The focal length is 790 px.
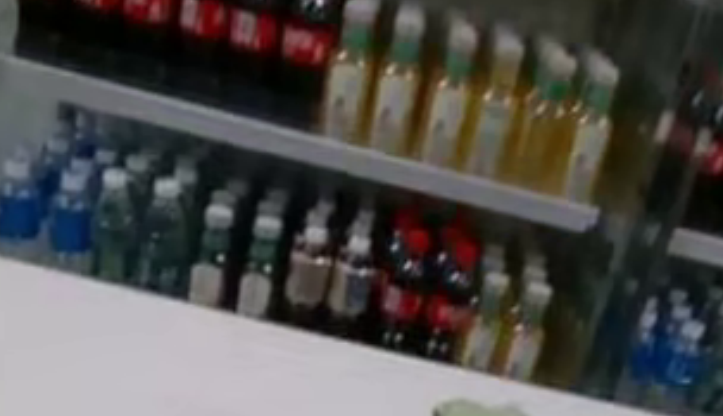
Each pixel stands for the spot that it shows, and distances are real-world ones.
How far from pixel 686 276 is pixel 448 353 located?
0.489 meters

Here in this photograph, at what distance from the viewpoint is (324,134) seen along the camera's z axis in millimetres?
1166

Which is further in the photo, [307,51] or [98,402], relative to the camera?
[307,51]

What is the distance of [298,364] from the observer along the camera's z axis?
43.6 cm

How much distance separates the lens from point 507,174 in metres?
1.172

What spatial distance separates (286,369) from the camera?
0.429 meters

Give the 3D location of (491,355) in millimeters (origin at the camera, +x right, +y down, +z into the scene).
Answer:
(209, 236, 1230)

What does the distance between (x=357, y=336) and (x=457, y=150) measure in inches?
13.02

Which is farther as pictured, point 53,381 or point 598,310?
point 598,310

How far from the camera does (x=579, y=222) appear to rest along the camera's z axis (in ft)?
3.741

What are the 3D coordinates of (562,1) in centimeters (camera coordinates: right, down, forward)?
(35.6, -36.1, 139.0)

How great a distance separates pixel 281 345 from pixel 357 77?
0.738m

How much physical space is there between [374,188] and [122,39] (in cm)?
46.5

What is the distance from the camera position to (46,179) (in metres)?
1.261

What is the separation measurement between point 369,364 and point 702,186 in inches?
34.68

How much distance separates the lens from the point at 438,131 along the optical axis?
1153 mm

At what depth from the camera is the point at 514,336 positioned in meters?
1.220

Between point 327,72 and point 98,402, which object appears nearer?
point 98,402

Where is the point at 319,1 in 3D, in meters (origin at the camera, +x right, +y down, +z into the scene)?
(-0.052, -0.280, 1.131)

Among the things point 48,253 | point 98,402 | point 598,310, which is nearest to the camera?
point 98,402

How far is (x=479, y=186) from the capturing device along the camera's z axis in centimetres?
113.8

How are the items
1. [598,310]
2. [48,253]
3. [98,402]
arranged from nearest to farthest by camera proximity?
[98,402], [598,310], [48,253]

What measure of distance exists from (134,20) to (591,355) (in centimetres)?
80.1
